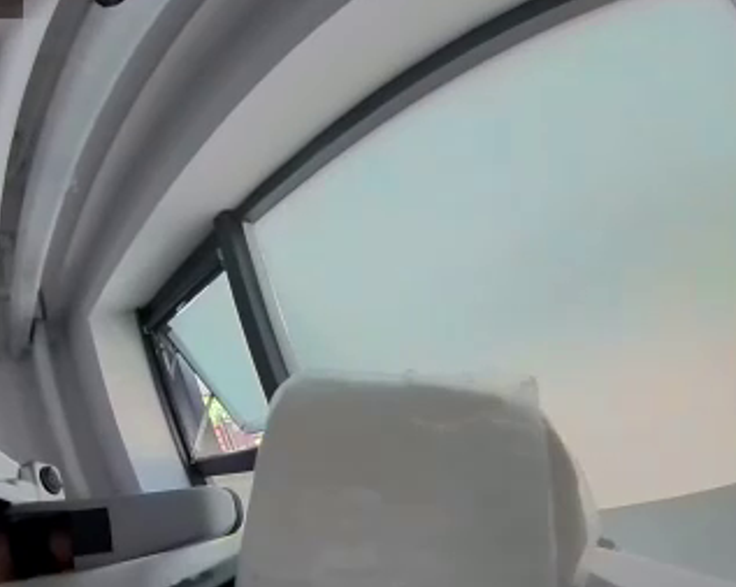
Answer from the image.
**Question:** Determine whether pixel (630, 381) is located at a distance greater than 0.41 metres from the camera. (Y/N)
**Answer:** Y

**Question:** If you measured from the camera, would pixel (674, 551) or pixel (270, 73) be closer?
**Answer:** pixel (674, 551)

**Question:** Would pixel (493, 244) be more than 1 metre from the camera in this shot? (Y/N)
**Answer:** N

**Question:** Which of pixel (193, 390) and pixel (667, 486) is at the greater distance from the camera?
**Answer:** pixel (193, 390)

